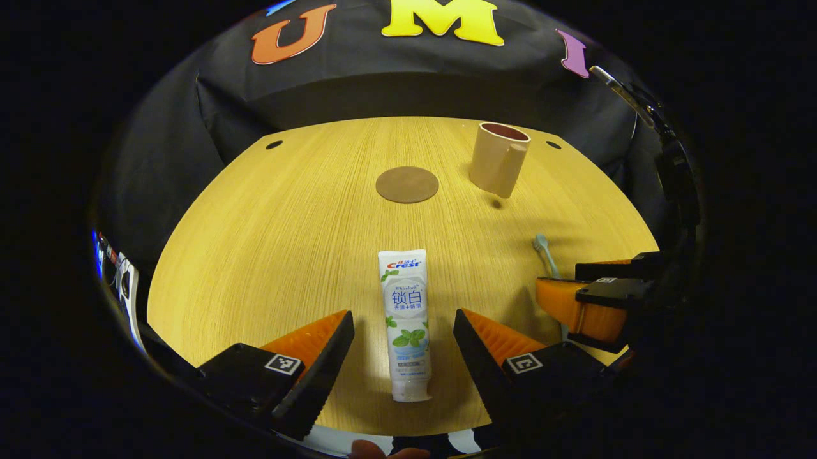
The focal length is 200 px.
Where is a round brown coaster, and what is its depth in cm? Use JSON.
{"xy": [406, 185], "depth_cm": 26.7}
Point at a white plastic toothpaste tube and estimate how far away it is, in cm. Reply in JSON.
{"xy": [404, 365], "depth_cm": 11.8}
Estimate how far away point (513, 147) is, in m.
0.185
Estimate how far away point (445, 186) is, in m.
0.268
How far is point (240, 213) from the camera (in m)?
0.240
